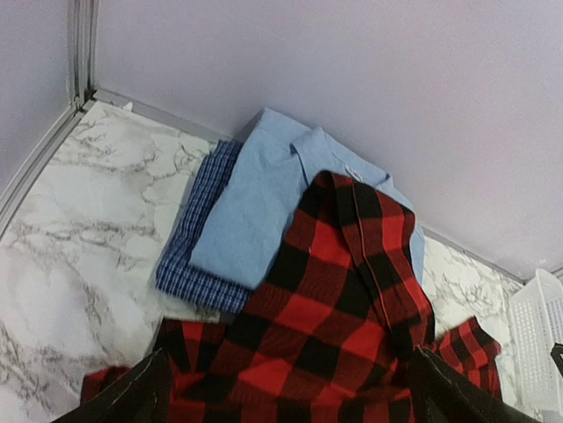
[INFO] point (442, 236) z-depth: 55.0 cm
[INFO] closer: point (259, 49) or point (255, 300): Point (255, 300)
[INFO] nearer the camera, point (310, 307) or point (179, 182): Point (310, 307)
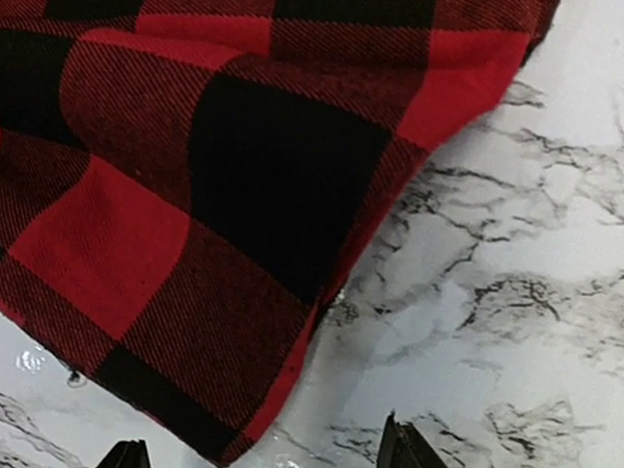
[INFO] point (460, 390) z-depth: 11.6 cm
[INFO] closer: point (373, 156) or point (523, 394): Point (373, 156)
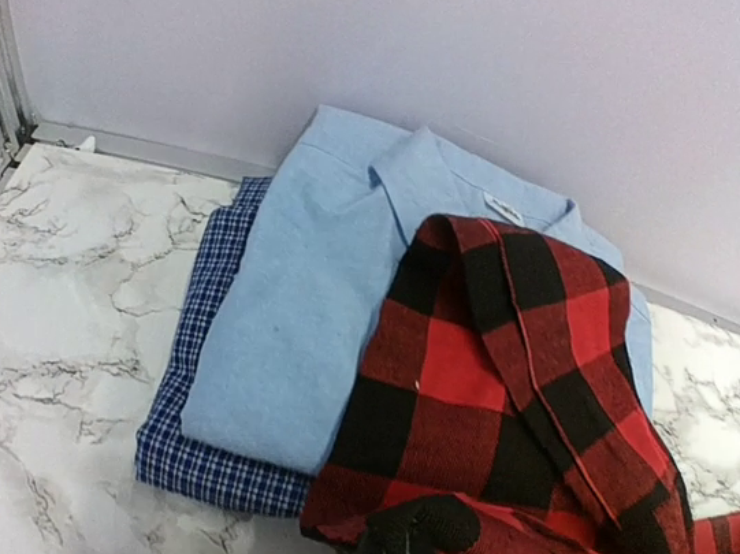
[INFO] point (698, 118) z-depth: 26.8 cm
[INFO] closer: point (647, 271) or point (322, 349): Point (322, 349)
